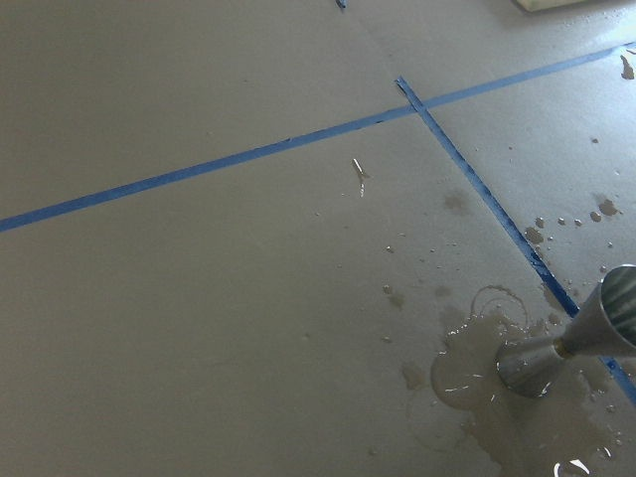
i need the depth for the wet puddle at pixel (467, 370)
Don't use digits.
thirty-two centimetres
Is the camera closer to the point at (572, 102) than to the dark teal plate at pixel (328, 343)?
not in the image
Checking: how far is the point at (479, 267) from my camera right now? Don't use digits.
thirty-six centimetres
